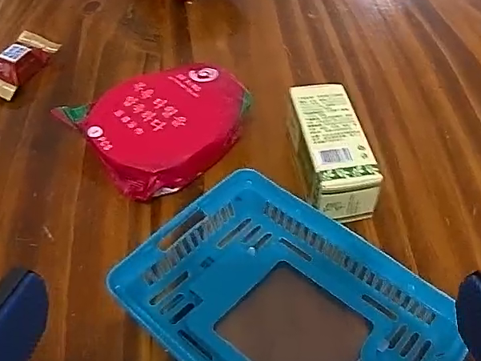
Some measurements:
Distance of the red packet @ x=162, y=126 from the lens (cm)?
26.0 centimetres
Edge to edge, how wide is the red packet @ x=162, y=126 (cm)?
9.0 centimetres
